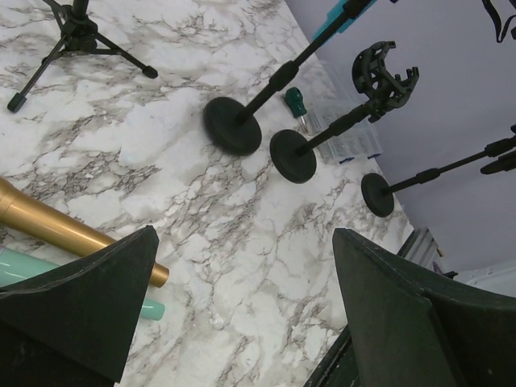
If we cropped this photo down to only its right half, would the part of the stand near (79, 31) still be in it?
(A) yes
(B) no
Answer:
(B) no
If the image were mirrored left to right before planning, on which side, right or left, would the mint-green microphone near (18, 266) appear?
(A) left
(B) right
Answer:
(B) right
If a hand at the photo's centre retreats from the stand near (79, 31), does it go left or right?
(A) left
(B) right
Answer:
(B) right
